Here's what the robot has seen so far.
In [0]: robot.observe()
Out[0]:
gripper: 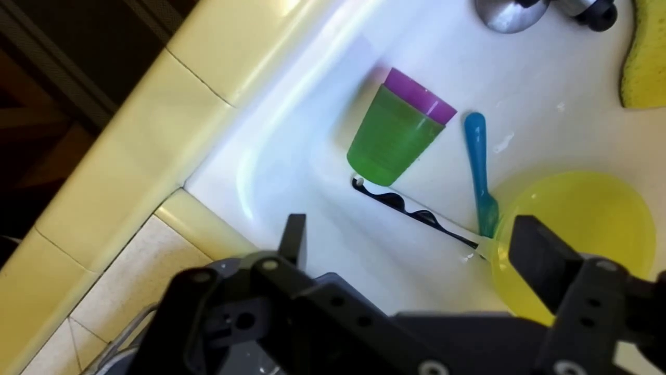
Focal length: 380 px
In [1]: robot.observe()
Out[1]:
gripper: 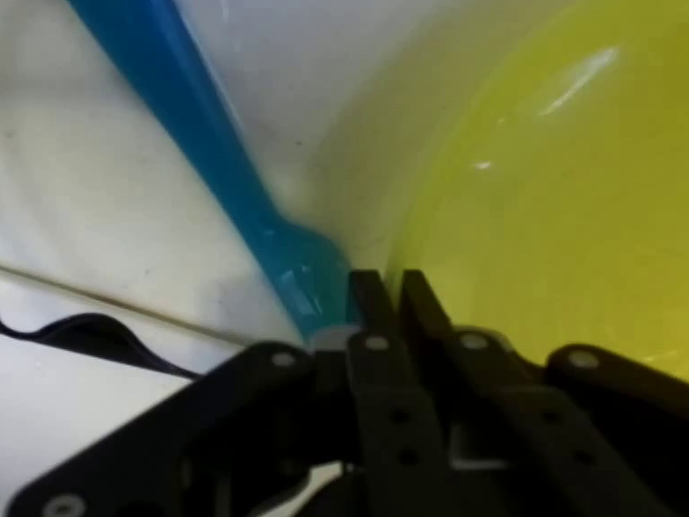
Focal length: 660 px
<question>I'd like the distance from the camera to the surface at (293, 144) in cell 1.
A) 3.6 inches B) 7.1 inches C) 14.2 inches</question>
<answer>B)</answer>
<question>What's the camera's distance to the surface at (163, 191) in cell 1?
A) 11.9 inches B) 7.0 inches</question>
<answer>B)</answer>
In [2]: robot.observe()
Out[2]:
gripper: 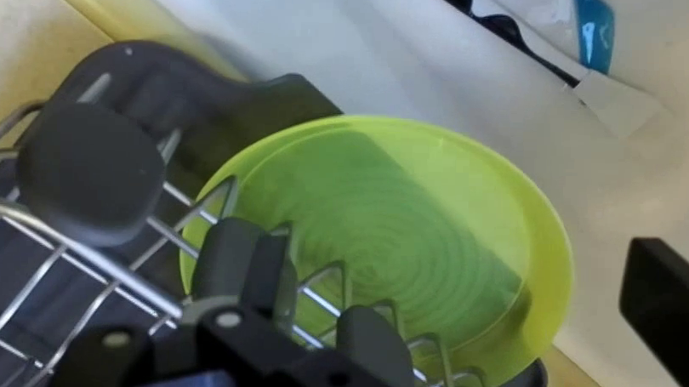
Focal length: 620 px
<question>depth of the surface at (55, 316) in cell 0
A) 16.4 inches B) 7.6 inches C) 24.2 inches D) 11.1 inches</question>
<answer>D)</answer>
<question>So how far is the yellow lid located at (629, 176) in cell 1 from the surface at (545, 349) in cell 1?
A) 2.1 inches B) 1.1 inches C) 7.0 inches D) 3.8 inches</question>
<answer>A)</answer>
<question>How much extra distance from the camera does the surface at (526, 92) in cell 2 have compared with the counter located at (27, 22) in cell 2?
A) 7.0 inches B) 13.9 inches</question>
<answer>A)</answer>
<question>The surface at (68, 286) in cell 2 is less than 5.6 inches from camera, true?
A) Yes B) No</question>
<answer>B)</answer>
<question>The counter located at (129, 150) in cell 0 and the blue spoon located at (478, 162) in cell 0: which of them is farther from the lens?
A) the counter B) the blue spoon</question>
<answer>B)</answer>
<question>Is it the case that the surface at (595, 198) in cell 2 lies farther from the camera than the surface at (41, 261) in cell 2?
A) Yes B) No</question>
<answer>A)</answer>
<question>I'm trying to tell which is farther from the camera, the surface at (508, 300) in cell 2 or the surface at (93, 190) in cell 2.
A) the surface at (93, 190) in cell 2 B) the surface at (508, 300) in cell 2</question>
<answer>B)</answer>
